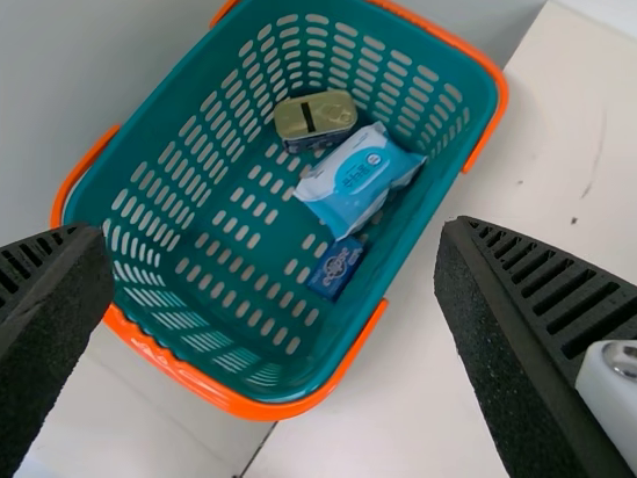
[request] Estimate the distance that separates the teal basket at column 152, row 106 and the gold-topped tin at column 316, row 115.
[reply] About 22.1 cm apart.
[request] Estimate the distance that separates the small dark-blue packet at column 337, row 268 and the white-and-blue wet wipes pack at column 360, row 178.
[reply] About 10.8 cm apart.
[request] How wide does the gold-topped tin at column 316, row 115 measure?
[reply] Somewhere near 6.7 cm.
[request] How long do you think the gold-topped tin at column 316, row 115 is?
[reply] It's about 10.2 cm long.
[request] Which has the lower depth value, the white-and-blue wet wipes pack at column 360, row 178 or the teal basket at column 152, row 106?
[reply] the teal basket
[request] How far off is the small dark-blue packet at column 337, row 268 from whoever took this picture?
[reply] About 51.9 cm from the camera.
